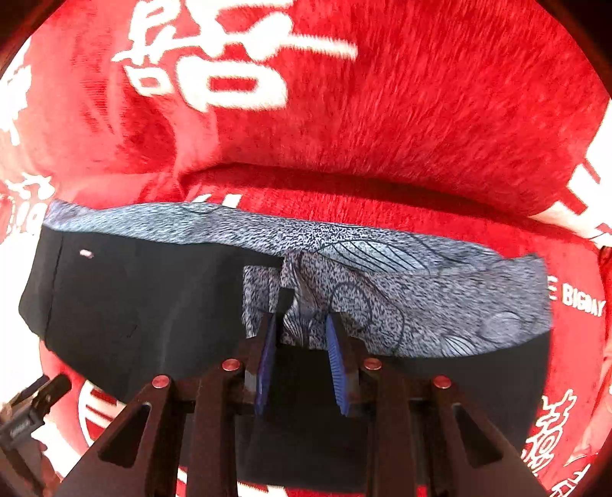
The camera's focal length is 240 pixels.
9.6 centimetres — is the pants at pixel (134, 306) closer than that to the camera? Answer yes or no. No
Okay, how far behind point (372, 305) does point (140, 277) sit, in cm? 3.7 centimetres
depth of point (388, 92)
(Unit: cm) 8.8 centimetres
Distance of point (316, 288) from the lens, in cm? 13.4 centimetres
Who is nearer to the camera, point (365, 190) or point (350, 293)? Point (350, 293)
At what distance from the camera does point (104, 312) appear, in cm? 16.0 centimetres
